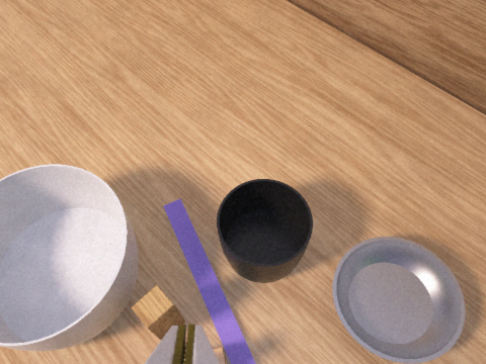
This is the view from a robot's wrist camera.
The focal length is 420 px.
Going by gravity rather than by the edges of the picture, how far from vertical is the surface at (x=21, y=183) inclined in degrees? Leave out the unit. 1
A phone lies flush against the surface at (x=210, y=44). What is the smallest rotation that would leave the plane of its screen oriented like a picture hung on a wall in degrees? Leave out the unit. 90
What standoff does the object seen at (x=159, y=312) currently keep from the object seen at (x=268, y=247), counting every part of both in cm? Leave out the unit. 7
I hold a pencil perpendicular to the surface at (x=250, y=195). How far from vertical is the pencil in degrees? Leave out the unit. 88
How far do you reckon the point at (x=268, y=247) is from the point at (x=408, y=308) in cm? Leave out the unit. 16
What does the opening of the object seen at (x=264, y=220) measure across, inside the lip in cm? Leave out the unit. 9
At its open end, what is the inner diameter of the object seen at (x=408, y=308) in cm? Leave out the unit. 12
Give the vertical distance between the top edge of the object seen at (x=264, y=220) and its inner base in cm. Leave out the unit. 6
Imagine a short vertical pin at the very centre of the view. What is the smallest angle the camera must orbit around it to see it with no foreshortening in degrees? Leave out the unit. 61
